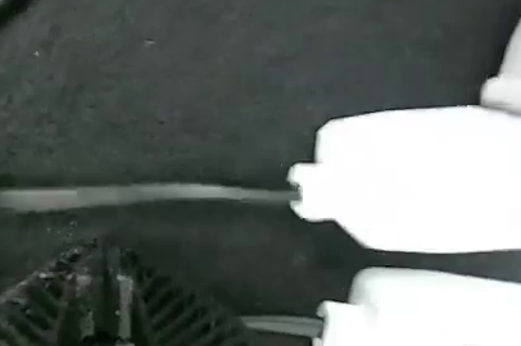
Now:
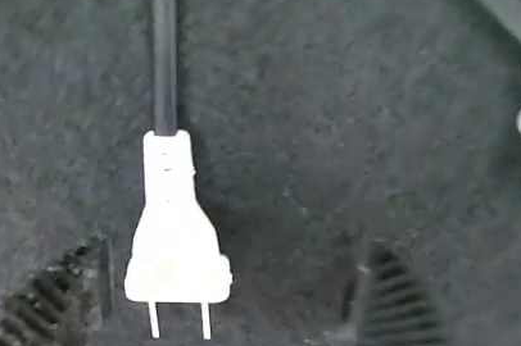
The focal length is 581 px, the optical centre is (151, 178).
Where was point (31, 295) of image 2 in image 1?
on the gripper
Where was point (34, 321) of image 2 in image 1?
on the gripper
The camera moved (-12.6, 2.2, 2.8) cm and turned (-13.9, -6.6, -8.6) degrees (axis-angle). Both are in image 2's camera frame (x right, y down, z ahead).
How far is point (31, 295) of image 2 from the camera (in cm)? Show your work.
In image 1: it moves with the camera, so can't triangulate
Depth by eye ≈ 10.7 cm
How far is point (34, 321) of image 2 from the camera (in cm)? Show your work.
In image 1: it moves with the camera, so can't triangulate
Depth by eye ≈ 10.1 cm
